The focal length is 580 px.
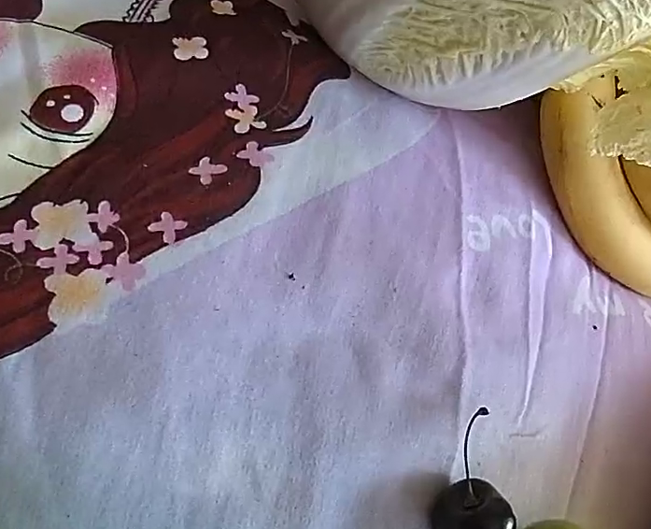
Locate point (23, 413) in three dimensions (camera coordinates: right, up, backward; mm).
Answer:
(-74, -35, -123)

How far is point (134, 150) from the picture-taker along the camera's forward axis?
0.543 ft

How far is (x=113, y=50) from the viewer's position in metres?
0.174

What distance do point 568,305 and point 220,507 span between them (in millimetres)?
170

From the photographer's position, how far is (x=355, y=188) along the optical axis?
196 millimetres

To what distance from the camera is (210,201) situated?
16.9cm

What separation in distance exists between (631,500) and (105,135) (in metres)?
0.253

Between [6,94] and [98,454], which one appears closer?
[98,454]

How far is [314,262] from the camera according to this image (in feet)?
0.583

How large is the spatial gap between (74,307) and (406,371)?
102 millimetres

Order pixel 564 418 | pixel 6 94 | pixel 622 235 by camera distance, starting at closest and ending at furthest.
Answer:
pixel 6 94 < pixel 564 418 < pixel 622 235

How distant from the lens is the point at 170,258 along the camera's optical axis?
6.16 inches

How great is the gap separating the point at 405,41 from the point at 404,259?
7.6 centimetres

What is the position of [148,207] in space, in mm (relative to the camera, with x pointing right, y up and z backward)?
(-50, 17, -160)

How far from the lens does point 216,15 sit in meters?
0.200

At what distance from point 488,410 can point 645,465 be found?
0.109 meters

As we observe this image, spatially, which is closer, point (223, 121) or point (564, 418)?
point (223, 121)

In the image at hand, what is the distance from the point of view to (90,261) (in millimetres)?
146

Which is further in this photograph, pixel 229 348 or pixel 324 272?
pixel 324 272

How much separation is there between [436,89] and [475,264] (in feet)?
0.217

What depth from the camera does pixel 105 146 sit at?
16.2cm

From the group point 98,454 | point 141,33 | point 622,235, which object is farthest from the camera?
point 622,235

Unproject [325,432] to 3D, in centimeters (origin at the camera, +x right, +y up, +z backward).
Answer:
(0.0, -4.8, -15.8)
